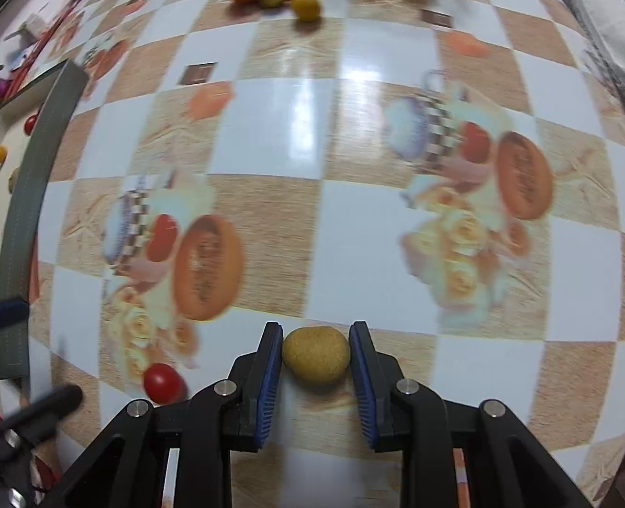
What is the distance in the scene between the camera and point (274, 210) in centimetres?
13.8

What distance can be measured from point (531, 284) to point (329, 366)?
106 millimetres

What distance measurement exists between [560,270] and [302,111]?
16.2 centimetres

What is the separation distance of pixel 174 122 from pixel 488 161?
18.1 centimetres

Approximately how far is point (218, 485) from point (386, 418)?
0.046 m

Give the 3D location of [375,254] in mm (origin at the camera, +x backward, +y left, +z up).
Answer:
(-129, -28, 0)

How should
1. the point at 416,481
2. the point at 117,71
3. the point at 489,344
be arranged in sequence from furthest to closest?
the point at 117,71 → the point at 489,344 → the point at 416,481

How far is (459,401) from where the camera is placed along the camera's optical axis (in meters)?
0.113

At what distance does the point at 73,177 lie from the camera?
164 millimetres

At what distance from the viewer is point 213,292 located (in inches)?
5.35

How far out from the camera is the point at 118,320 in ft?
0.462

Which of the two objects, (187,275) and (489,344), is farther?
(187,275)

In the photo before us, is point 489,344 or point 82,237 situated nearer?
point 489,344

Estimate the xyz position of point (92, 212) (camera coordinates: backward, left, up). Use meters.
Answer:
(-0.155, 0.146, 0.028)

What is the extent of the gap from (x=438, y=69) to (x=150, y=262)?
20.0 centimetres

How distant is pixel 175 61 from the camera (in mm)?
167

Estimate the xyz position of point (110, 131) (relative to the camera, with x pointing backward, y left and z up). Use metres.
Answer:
(-0.164, 0.147, 0.089)

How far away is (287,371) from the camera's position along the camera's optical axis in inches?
4.97

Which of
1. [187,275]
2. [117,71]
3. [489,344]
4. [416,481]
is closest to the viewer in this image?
[416,481]

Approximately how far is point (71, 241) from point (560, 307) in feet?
0.989

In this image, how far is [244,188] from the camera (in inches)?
5.59

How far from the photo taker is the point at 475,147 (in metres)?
0.130
